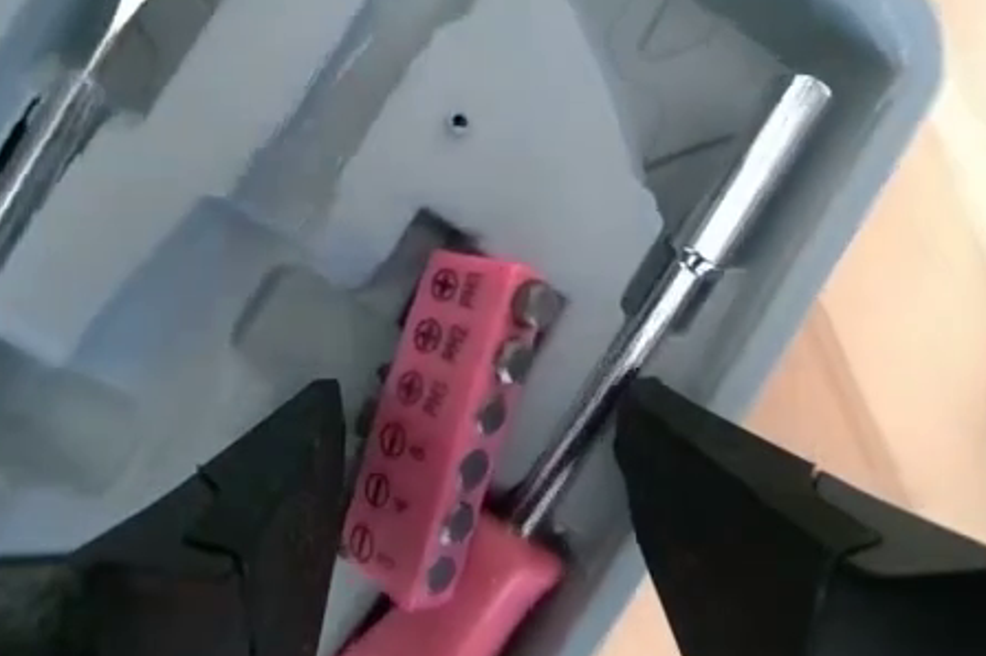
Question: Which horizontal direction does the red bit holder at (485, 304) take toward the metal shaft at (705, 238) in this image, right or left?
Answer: right

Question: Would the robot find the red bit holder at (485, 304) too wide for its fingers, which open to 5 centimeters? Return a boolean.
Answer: false

